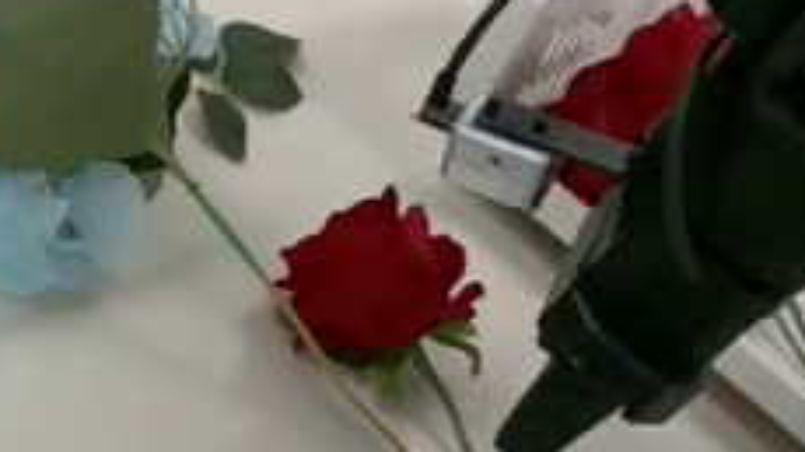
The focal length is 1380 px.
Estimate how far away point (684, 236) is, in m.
0.48
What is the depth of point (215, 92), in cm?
70.3
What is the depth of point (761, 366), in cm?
74.6
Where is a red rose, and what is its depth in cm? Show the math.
Location: (379, 275)
Edge pixels: (305, 320), (455, 245)
Apparent span = √((455 − 305)² + (320 − 245)²) = 168 px
Real span ≈ 7.2 cm
Distance from the camera = focal length × real span ÷ apparent span = 1380 × 7.2 ÷ 168 = 59.1 cm
